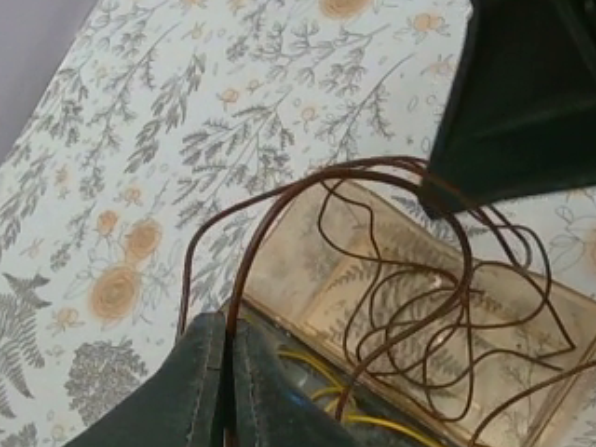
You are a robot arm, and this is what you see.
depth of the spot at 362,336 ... 41 cm.
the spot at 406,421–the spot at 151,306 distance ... 19 cm.
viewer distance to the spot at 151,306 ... 47 cm.
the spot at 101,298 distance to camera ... 49 cm.
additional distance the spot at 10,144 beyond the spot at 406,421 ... 23 cm.
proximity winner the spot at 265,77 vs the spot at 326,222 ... The spot at 326,222.
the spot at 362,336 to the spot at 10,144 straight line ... 36 cm.
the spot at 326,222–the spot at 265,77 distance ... 13 cm.
